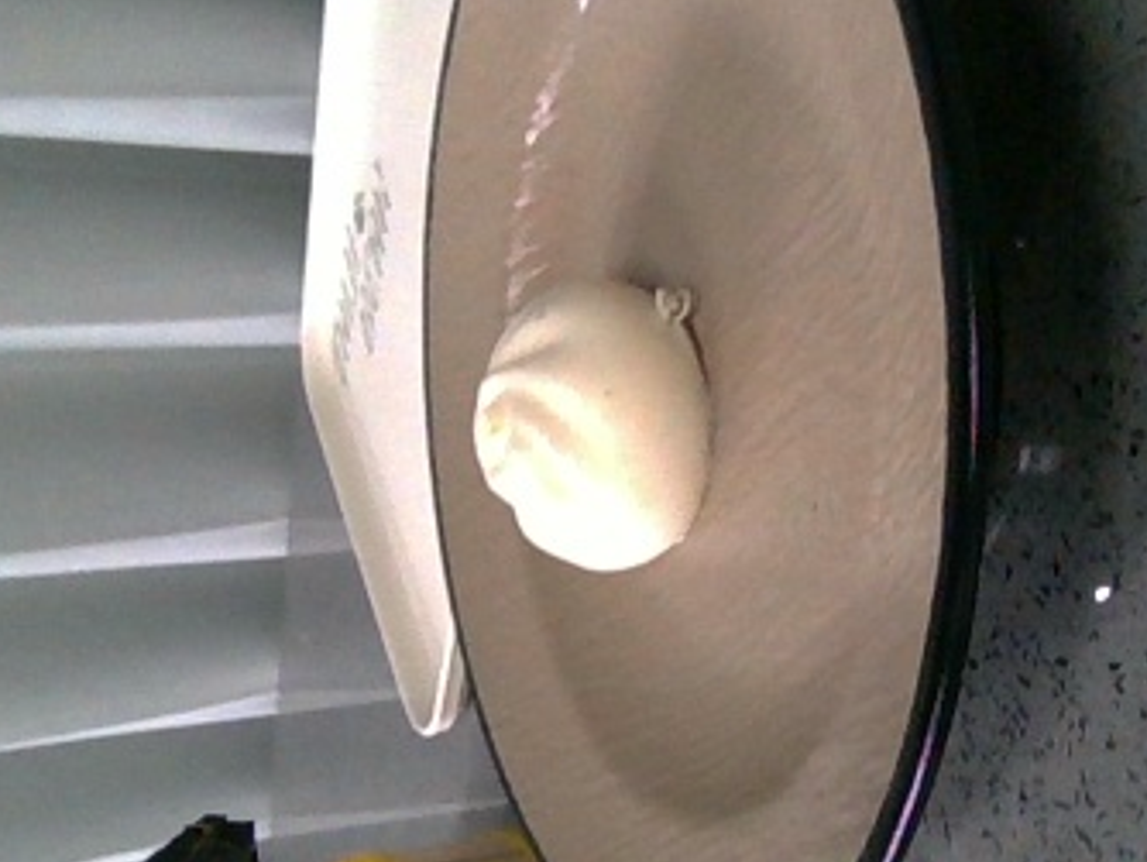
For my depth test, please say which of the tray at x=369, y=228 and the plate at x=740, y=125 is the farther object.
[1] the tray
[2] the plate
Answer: [1] the tray
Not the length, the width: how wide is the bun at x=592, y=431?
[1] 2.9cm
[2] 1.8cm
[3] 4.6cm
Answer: [3] 4.6cm
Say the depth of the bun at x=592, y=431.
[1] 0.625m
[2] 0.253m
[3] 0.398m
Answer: [2] 0.253m
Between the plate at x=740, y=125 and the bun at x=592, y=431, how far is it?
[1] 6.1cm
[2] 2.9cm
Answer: [1] 6.1cm
